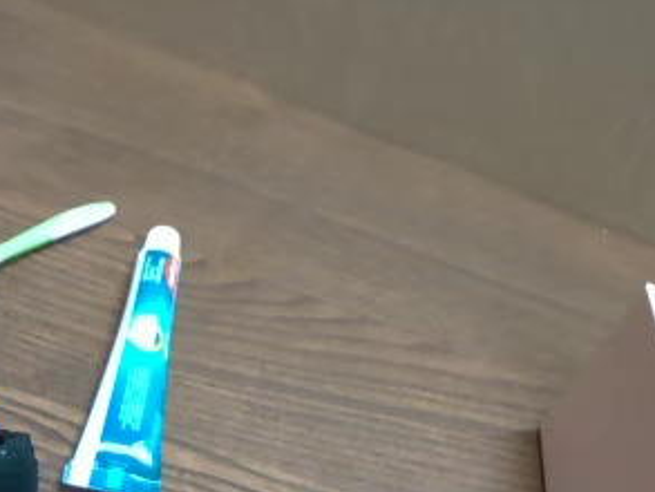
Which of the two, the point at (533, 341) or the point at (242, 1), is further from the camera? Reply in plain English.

The point at (242, 1), it's more distant.

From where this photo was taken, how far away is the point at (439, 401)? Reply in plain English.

Its depth is about 370 mm.

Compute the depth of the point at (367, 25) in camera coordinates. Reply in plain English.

Depth: 562 mm.

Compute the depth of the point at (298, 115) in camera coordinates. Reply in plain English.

Estimated at 588 mm.

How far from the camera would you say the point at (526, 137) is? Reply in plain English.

Estimated at 597 mm.

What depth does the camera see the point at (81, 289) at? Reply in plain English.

About 345 mm.

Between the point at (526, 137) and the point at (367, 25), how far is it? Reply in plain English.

It comes to 162 mm.

